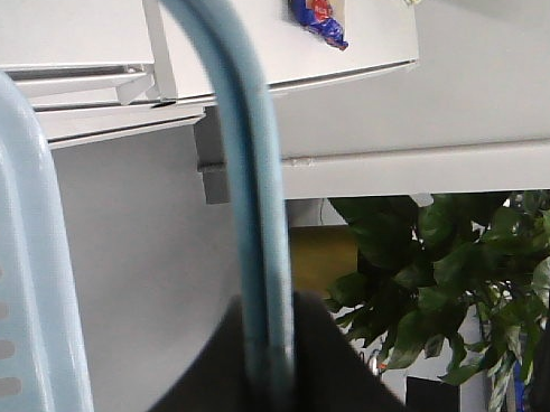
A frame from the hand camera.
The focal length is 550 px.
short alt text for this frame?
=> Wrist view of light blue basket near leafy plant
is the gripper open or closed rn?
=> looks closed on something
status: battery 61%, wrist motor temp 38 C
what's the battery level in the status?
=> The battery is at 61%.
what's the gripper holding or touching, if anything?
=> a light blue curved handle
Work out how far the handle at 246,172 is from pixel 514,82.
=> The vector from the handle at 246,172 to pixel 514,82 has a length of 1.26 metres.
